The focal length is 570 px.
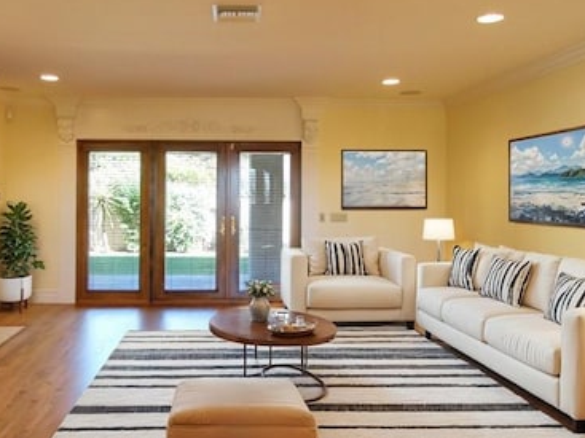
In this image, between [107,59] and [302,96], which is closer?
[107,59]

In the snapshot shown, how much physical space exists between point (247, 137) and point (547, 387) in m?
4.46

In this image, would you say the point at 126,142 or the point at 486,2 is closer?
the point at 486,2

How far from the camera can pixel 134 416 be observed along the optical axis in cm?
347

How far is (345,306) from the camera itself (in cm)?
590

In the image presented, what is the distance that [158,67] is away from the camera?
16.9 ft

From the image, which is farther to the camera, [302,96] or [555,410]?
[302,96]

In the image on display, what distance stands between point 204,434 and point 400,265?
3977 millimetres

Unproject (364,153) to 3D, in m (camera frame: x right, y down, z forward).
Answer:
(0.89, -0.84, 7.36)

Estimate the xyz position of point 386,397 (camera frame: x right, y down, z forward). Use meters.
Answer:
(0.61, 1.19, 3.96)

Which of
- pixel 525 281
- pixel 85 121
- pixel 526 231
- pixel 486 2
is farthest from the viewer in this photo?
pixel 85 121

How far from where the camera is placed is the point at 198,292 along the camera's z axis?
23.4 feet

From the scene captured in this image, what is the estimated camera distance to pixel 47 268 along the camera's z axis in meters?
6.84

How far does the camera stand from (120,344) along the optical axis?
509cm

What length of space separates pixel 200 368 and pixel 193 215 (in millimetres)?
2895

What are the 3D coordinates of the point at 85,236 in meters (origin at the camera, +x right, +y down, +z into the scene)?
(-2.58, 0.22, 6.89)

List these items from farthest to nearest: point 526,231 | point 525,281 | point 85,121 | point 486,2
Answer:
1. point 85,121
2. point 526,231
3. point 525,281
4. point 486,2

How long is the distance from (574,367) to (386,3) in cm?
241

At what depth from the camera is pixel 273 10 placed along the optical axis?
3587 millimetres

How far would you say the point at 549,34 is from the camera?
4.35 m

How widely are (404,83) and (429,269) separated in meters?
2.01

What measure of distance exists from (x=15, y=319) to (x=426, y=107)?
18.2ft

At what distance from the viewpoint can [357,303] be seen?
5903mm
